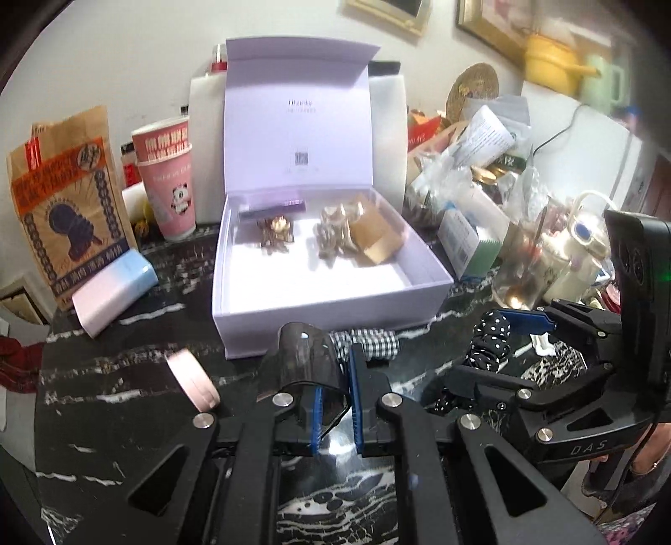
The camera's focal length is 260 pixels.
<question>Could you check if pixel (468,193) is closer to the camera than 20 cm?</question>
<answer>No</answer>
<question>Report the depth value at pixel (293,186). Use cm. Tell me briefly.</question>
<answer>Pixel (293,186) appears at a camera distance of 35.3 cm.</answer>
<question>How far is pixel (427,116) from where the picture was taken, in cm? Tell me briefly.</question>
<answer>Pixel (427,116) is at a depth of 63.2 cm.</answer>
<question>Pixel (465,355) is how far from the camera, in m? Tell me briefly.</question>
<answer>Pixel (465,355) is at a depth of 0.243 m.</answer>
